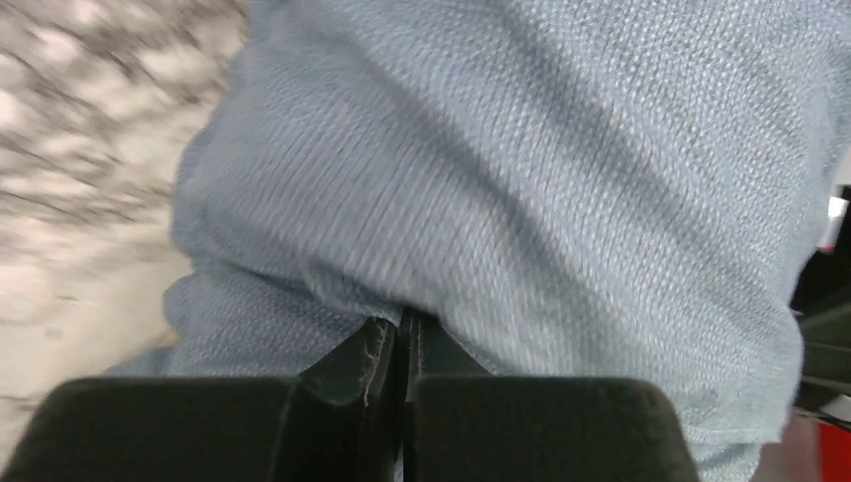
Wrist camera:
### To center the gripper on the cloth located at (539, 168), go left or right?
right

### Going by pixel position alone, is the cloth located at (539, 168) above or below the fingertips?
above

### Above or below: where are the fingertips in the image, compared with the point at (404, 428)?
above

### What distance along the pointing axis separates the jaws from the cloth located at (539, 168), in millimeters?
7 mm

